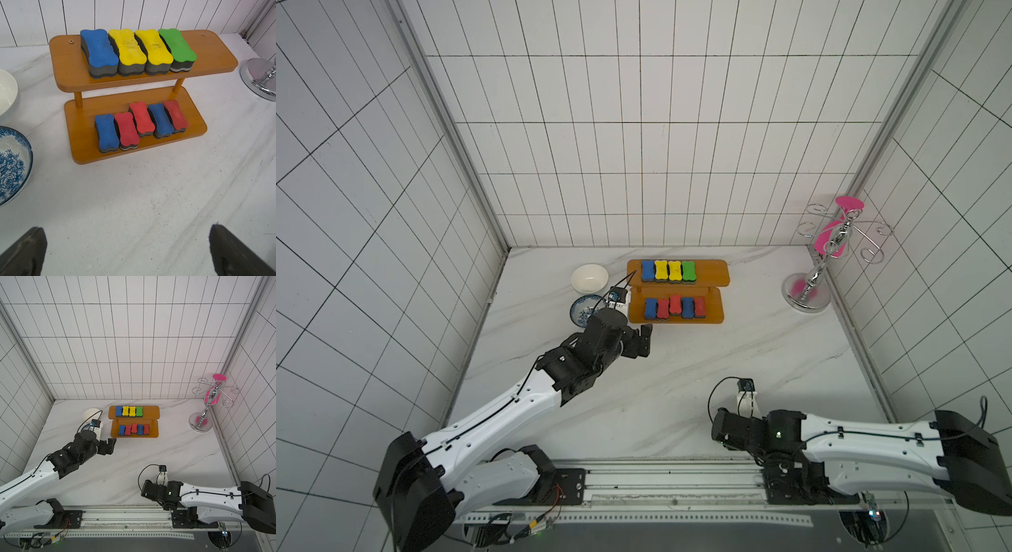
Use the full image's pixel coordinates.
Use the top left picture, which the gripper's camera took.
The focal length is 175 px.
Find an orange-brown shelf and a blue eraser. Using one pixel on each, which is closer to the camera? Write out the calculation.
Orange-brown shelf: at (212, 55), depth ≈ 29.0 cm
Blue eraser: at (100, 48), depth ≈ 22.2 cm
Comparison: 22.2 < 29.0
Closer to the camera: blue eraser
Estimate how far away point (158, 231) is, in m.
0.280
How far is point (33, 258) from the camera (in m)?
0.085
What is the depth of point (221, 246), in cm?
8.1
